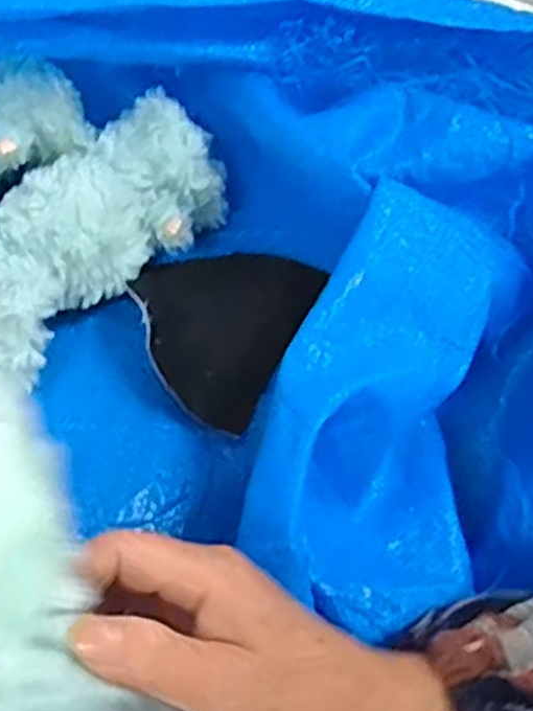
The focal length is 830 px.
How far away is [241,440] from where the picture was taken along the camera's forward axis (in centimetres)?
44.8

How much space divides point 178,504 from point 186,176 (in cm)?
20.1

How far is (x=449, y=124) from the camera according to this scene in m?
0.491

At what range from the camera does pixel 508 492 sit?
0.474m

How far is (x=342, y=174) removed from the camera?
0.451 meters

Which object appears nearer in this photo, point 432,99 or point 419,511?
point 419,511

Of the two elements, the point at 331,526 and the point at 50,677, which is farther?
the point at 331,526

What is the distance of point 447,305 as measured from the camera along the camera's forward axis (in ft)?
1.459

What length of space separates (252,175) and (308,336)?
0.168 m

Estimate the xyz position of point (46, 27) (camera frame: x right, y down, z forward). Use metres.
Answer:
(-0.124, -0.184, 0.451)

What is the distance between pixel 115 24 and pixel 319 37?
117mm

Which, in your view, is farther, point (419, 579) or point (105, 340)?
point (105, 340)

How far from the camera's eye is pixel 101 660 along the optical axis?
0.266m

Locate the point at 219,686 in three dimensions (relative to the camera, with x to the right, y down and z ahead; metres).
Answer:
(-0.016, 0.109, 0.273)

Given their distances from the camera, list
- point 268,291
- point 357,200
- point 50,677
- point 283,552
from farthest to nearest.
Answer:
point 268,291
point 357,200
point 283,552
point 50,677

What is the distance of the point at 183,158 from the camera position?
501mm

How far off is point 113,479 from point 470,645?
0.642 feet

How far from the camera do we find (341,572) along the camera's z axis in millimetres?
385

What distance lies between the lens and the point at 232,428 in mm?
449

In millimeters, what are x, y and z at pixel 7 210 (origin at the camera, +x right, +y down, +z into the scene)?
(-151, -85, 468)

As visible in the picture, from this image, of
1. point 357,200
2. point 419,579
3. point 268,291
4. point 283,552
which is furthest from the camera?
point 268,291
